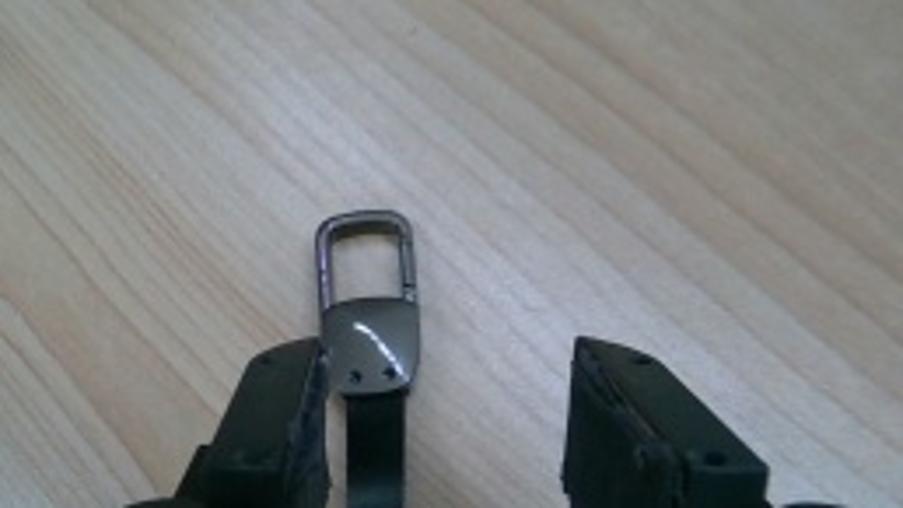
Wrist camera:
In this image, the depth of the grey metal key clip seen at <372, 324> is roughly 15.6 cm.
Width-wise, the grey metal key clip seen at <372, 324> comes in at 2.0 cm.
